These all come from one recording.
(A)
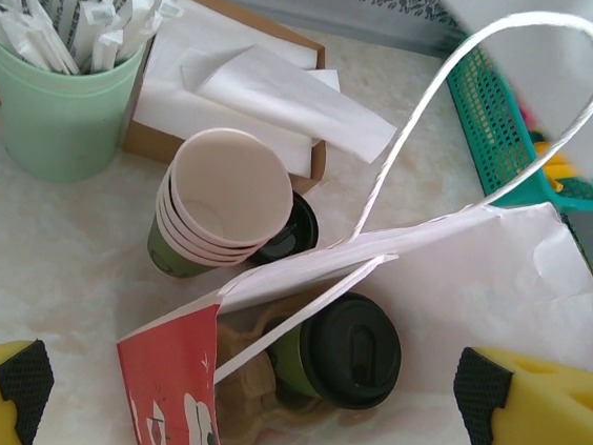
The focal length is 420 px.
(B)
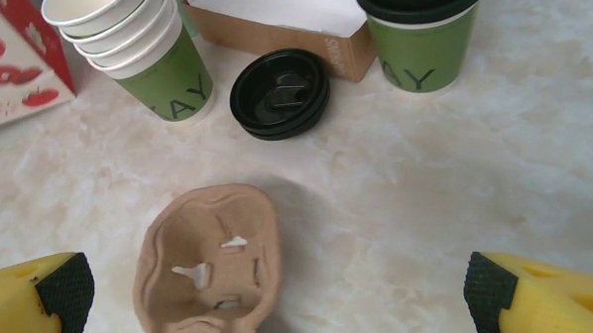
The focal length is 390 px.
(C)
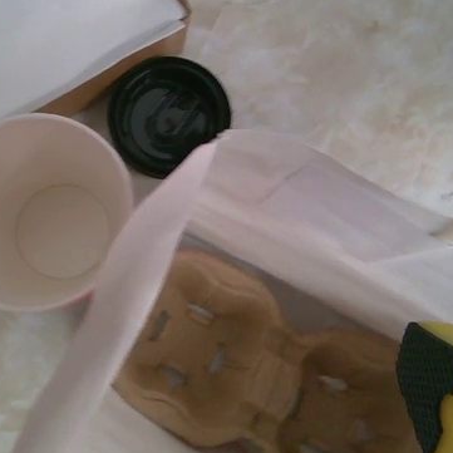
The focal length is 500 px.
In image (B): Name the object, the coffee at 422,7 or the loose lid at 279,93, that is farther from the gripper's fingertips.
the loose lid

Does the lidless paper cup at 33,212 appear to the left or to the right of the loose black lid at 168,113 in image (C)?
left

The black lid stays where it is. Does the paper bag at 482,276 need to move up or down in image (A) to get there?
down

